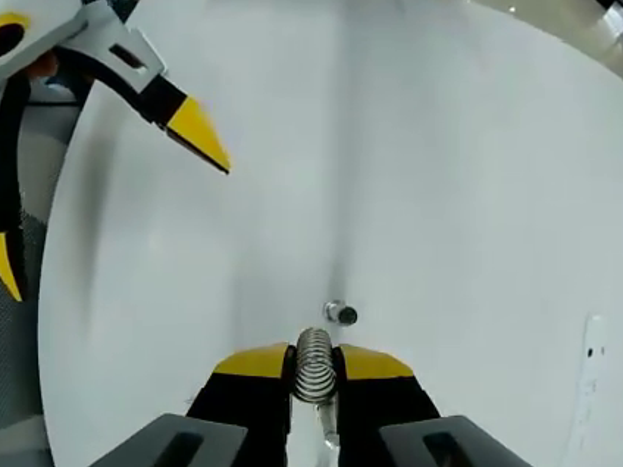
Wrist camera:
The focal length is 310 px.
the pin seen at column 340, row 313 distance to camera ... 171 mm
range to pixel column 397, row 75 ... 275 mm
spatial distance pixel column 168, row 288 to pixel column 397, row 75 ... 287 mm
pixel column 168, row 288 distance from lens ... 221 mm
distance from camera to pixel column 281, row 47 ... 273 mm
